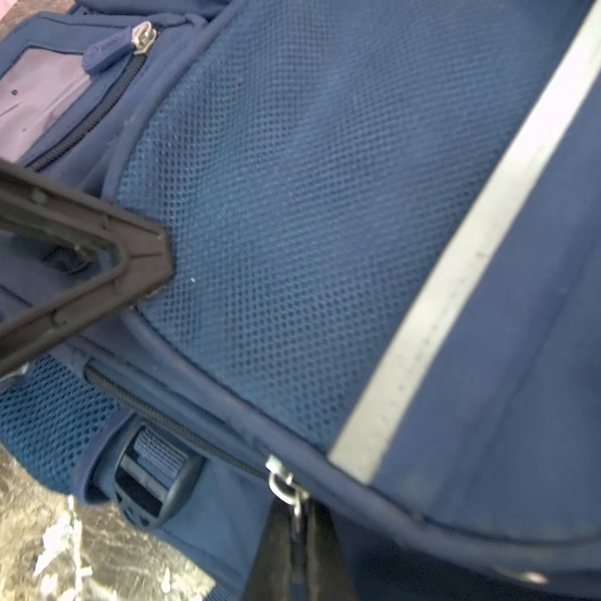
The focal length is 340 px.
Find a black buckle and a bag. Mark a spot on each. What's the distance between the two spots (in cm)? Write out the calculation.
Black buckle: pixel (159, 468), depth ≈ 12.6 cm
Bag: pixel (460, 197), depth ≈ 8.4 cm
Difference across the image ≈ 12.4 cm
Depth difference = 12.6 − 8.4 = 4.2 cm
Straight-line distance = √(difference across the image² + depth difference²) = √(12.4² + 4.2²) = 13.1 cm
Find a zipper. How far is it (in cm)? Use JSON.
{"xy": [132, 42], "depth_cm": 15.1}
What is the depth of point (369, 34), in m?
0.11
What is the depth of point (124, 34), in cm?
15.6
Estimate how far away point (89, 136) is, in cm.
13.4
